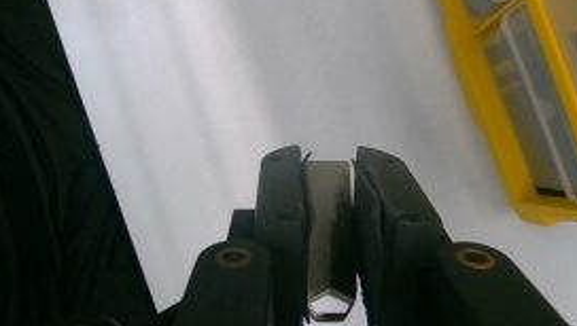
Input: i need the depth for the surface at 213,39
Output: 14.0 inches.
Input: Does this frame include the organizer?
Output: Yes.
